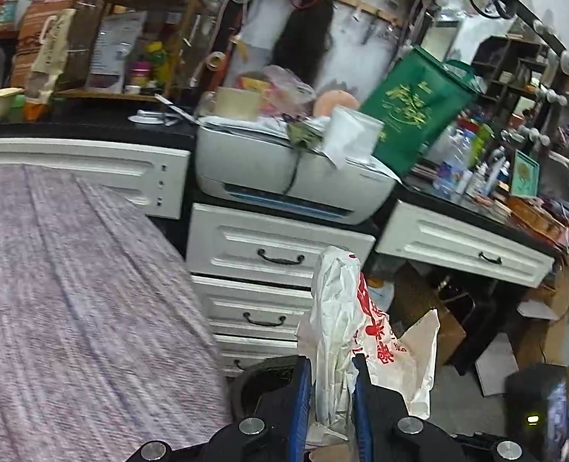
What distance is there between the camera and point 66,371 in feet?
0.544

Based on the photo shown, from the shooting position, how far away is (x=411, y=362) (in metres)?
0.130

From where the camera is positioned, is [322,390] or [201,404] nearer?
[322,390]

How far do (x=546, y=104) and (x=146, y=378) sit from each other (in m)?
1.624

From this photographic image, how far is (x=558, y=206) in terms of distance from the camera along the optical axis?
3.416 feet

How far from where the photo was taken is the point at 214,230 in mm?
703

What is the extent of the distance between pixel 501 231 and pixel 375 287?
471mm

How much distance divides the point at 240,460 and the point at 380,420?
0.124ft

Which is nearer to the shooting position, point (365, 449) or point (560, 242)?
point (365, 449)

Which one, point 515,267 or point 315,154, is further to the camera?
point 515,267

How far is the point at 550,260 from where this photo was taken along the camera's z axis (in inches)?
35.97

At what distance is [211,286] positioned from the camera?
2.477ft

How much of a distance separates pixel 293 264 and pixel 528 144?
47.24 inches

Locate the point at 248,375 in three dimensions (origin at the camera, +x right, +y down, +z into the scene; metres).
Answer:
(-0.052, 0.190, 0.401)

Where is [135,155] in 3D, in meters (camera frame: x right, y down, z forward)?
(-0.301, -0.159, 0.590)

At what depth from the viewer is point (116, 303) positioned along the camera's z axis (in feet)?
0.773

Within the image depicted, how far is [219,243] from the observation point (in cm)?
72.1
